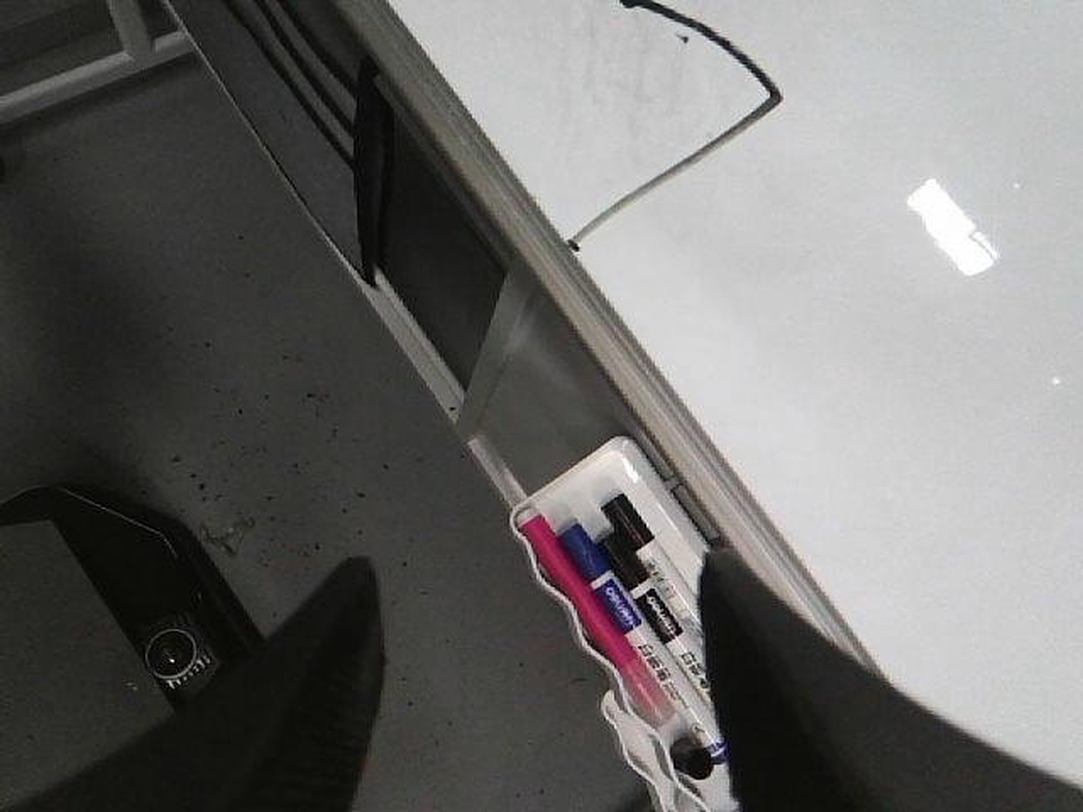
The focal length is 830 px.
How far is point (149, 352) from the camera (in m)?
1.118
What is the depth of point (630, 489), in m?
0.467
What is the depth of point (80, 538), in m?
0.903
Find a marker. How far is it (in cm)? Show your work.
Pixel: (648, 697)
Edges: (523, 509), (664, 722)
Size in the image = sqrt((664 - 523)^2 + (722 - 509)^2) = 255 px
True size: about 13.4 cm
Distance from the camera = focal length * true size / size in the image = 830 * 13.4 / 255 = 43.6 cm
